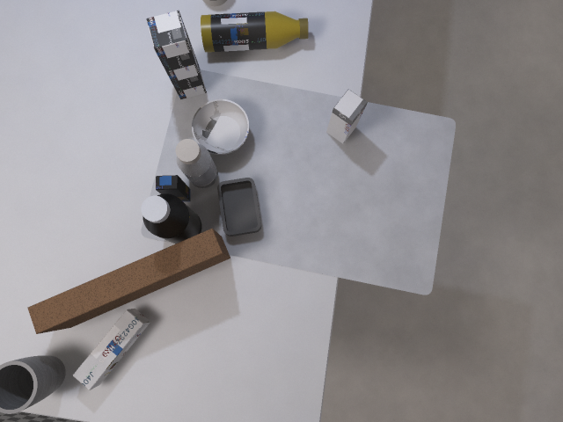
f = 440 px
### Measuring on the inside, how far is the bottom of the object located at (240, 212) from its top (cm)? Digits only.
1.4

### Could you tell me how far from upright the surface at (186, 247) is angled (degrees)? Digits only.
90

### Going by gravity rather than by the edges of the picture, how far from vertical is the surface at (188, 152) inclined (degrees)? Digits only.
90

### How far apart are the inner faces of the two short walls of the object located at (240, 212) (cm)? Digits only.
7.1

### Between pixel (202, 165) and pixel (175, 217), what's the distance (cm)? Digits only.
8.7

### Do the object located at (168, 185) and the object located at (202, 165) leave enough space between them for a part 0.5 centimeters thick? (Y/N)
Y

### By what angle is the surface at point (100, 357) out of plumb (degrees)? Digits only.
90

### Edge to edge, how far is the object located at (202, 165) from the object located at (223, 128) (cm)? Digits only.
0.5

